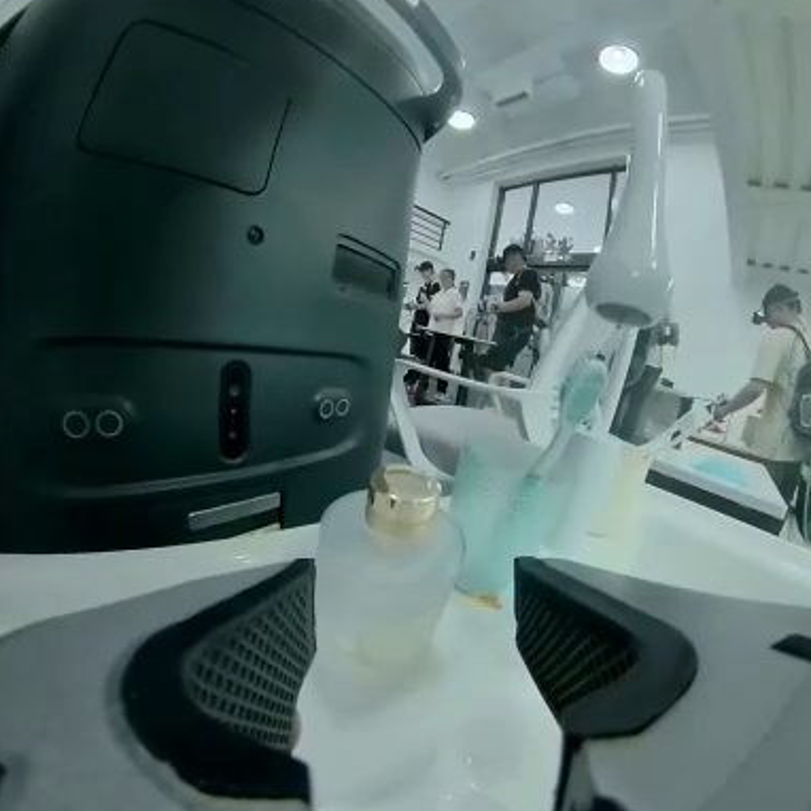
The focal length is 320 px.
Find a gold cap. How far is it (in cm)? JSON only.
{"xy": [404, 497], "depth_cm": 12.4}
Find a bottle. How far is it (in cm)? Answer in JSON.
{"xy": [389, 555], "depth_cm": 11.9}
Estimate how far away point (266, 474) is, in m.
0.30
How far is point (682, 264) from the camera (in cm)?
340.2
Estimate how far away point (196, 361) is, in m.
0.22
